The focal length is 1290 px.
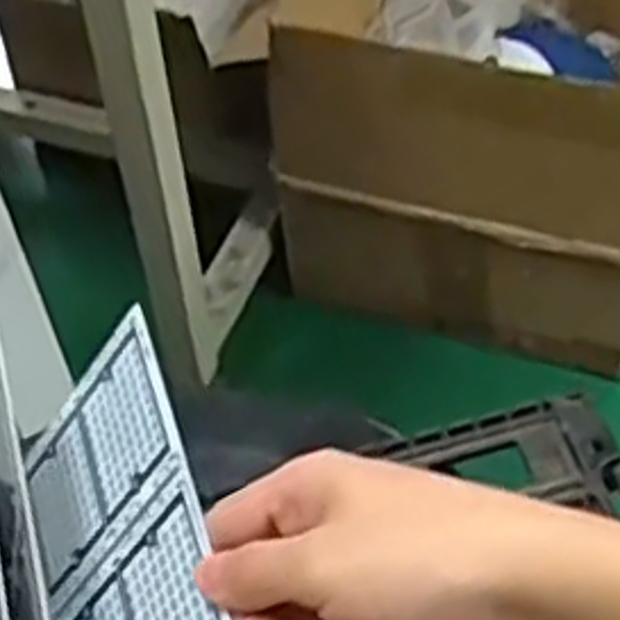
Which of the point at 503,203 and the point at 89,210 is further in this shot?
the point at 89,210

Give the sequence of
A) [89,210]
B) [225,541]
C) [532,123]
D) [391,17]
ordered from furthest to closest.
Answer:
[89,210], [391,17], [532,123], [225,541]

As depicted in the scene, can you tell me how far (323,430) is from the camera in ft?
2.022

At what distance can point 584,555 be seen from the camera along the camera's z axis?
376 millimetres

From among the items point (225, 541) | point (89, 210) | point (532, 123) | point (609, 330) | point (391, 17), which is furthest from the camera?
point (89, 210)

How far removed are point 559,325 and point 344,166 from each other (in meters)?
0.291

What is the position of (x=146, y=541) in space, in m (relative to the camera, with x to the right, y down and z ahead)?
(-0.062, 0.088, 0.489)

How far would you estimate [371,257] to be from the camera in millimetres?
1438

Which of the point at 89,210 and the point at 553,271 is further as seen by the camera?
the point at 89,210

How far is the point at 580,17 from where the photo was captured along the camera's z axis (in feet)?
5.599

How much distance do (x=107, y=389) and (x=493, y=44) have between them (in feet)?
3.533

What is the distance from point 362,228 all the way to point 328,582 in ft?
3.384

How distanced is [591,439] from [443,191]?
0.743 meters

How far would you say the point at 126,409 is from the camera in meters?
0.522

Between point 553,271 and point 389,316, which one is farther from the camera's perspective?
point 389,316

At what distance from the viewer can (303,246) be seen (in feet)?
4.776

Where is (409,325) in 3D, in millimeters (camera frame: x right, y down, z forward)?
(115, 18, 1483)

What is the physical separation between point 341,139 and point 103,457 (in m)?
0.826

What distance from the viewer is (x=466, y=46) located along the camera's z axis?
150.4 cm

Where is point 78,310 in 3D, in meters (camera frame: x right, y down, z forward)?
(-0.330, 0.001, 1.860)

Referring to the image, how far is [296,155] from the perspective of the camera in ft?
4.431

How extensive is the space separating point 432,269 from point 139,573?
0.953 m

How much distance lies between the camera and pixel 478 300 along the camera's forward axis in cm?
141.0
